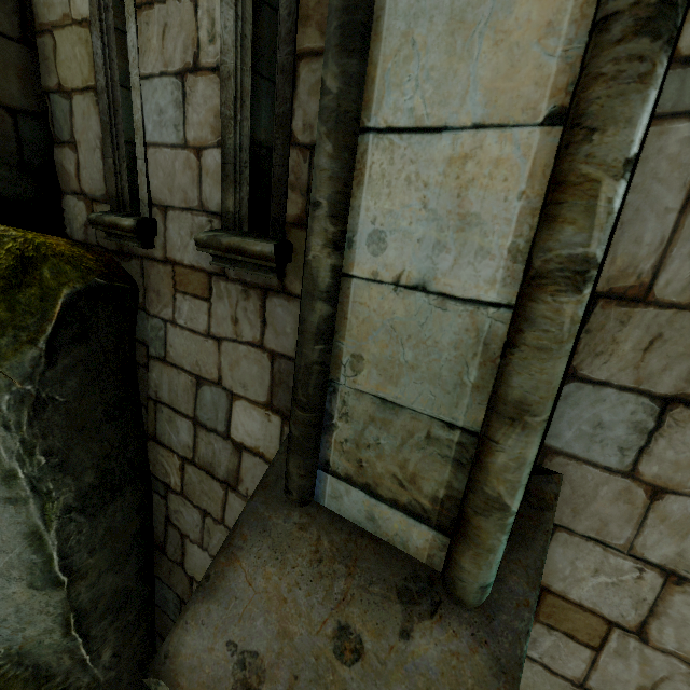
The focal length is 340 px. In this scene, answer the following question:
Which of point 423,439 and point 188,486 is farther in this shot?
point 188,486

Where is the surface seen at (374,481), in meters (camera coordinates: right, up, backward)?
(0.08, -0.39, -0.98)

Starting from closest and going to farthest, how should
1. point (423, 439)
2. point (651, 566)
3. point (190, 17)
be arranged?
point (423, 439), point (651, 566), point (190, 17)

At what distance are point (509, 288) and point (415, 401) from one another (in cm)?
34

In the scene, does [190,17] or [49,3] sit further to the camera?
[49,3]

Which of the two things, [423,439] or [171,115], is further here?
[171,115]

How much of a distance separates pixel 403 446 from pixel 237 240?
1117 millimetres

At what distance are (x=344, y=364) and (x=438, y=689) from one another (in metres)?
0.80

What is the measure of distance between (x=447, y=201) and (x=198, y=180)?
4.70 feet

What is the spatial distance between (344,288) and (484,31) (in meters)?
0.55

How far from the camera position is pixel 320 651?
902mm

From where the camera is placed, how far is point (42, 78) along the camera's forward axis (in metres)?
2.13

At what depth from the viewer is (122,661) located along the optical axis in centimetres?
254

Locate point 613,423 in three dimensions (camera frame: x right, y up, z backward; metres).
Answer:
(0.81, -0.24, -1.04)

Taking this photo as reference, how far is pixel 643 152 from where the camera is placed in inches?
34.2

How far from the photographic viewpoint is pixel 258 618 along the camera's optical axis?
98 cm

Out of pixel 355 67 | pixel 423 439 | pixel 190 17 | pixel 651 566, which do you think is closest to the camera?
pixel 355 67

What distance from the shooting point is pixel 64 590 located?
1.94 m

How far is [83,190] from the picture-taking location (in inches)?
87.3

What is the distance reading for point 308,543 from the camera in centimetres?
105

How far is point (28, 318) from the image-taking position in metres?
1.68

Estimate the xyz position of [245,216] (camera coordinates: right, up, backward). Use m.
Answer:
(-0.47, 0.61, -1.63)

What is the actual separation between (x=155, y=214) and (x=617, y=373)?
2.20m
